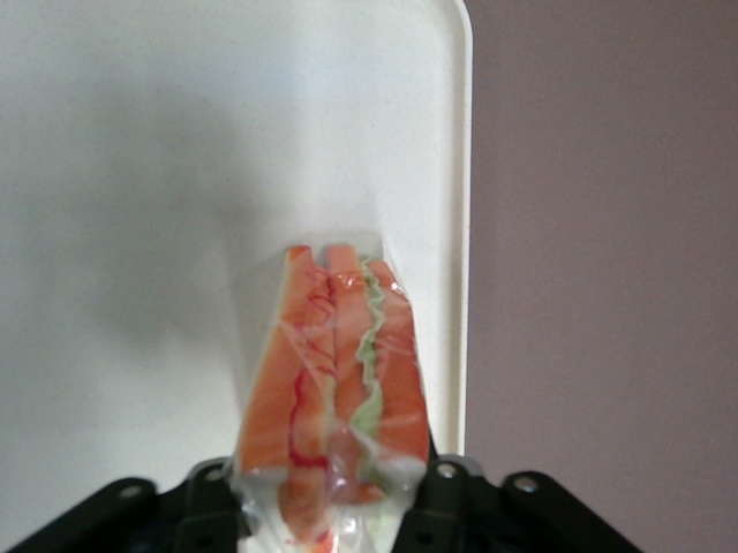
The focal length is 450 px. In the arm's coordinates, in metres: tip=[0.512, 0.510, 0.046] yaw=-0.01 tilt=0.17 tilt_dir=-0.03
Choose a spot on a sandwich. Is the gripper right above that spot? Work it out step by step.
Sandwich: at (334, 381)
Spot straight below the gripper: (346, 429)
Gap right in the picture ≈ -0.004 m
Gap up in the picture ≈ 0.022 m
Picture right, in the arm's axes = (cos(yaw), sin(yaw)) = (cos(-0.01), sin(-0.01)) = (1.000, -0.010)
Picture up, in the arm's axes = (-sin(yaw), cos(yaw)) = (0.010, 1.000)
Move = gap right · picture right + gap up · picture up = -0.004 · (1.000, -0.010) + 0.022 · (0.010, 1.000) = (-0.004, 0.022) m
Target = tip + move = (0.512, 0.510) + (-0.004, 0.022) = (0.508, 0.532) m
Length of the move = √((-0.004)² + 0.022²) = 0.022 m
Lined up (within 0.02 m)? 0.022 ≥ 0.02, so no
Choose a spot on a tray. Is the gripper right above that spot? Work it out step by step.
Tray: at (138, 172)
Spot straight below the gripper: (346, 429)
Gap right in the picture ≈ -0.077 m
Gap up in the picture ≈ 0.094 m
Picture right, in the arm's axes = (cos(yaw), sin(yaw)) = (cos(-0.01), sin(-0.01)) = (1.000, -0.010)
Picture up, in the arm's axes = (-sin(yaw), cos(yaw)) = (0.010, 1.000)
Move = gap right · picture right + gap up · picture up = -0.077 · (1.000, -0.010) + 0.094 · (0.010, 1.000) = (-0.076, 0.095) m
Target = tip + move = (0.512, 0.510) + (-0.076, 0.095) = (0.436, 0.605) m
Length of the move = √((-0.076)² + 0.095²) = 0.122 m
Lined up (within 0.02 m)? 0.122 ≥ 0.02, so no
